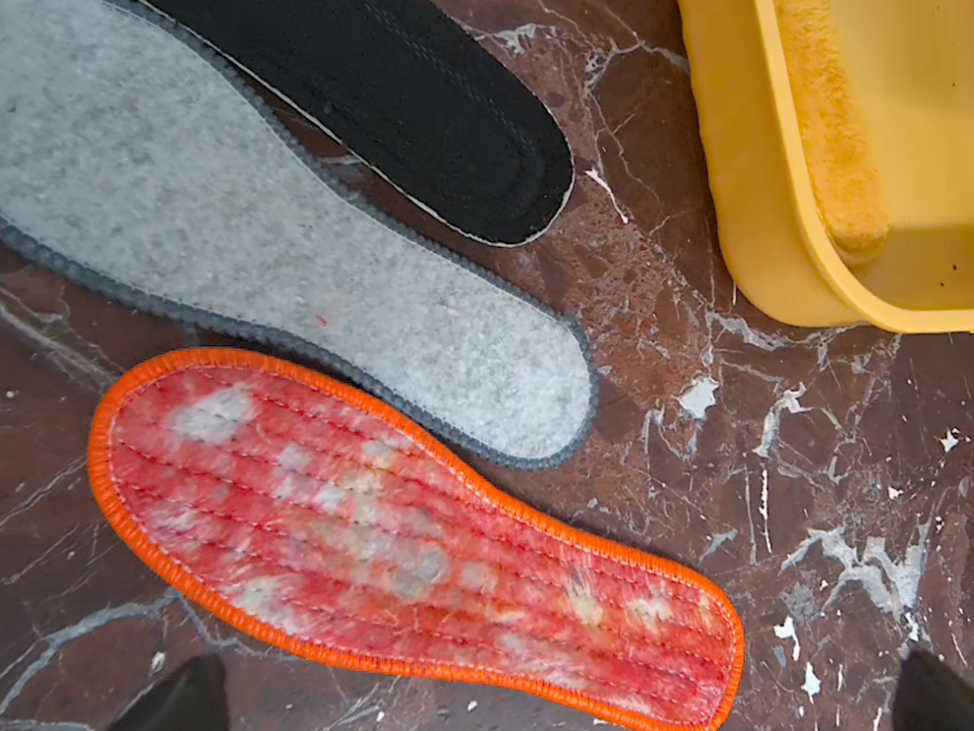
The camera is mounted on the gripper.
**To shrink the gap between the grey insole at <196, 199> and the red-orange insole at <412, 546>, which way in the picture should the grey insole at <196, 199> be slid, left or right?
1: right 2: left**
1

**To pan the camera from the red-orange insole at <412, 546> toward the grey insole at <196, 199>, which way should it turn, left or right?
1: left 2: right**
1

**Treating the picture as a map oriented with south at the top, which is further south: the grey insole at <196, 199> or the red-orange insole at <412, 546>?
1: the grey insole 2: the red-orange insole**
1

